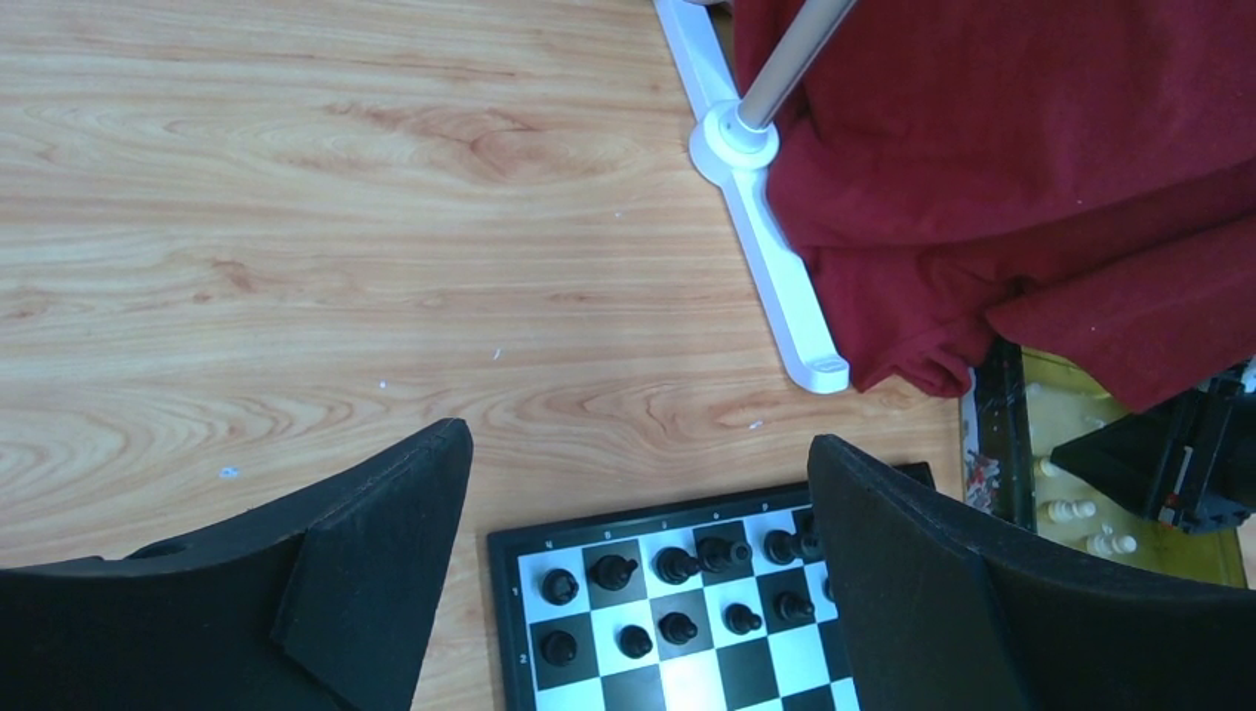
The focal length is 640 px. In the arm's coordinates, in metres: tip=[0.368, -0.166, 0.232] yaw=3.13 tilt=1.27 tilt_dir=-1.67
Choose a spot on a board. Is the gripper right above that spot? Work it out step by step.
Board: pixel (773, 667)
Where the gripper would land: (531, 538)
Error right in the picture ≈ 0.136 m
Error up in the picture ≈ -0.060 m
Picture right, in the arm's axes = (cos(yaw), sin(yaw)) = (cos(3.13), sin(3.13)) = (-1.000, 0.012)
Picture up, in the arm's axes = (-sin(yaw), cos(yaw)) = (-0.012, -1.000)
Move = error right * picture right + error up * picture up = 0.136 * (-1.000, 0.012) + (-0.060) * (-0.012, -1.000) = (-0.135, 0.062) m
Target = tip + move = (0.368, -0.166) + (-0.135, 0.062) = (0.233, -0.104) m
Distance to move = sqrt((-0.135)^2 + 0.062^2) = 0.149 m
Lined up (within 0.02 m)? 0.149 >= 0.02, so no
